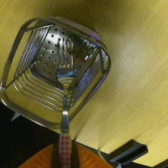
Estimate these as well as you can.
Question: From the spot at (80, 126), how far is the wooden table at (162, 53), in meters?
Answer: 0.195 meters.

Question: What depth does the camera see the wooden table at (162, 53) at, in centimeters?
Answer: 19.0 centimeters.

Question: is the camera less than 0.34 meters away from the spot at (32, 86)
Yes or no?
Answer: Yes.

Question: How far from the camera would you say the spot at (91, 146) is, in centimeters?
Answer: 29.7 centimeters.

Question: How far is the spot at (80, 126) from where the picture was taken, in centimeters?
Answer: 27.0 centimeters.

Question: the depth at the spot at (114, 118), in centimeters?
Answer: 25.2 centimeters.

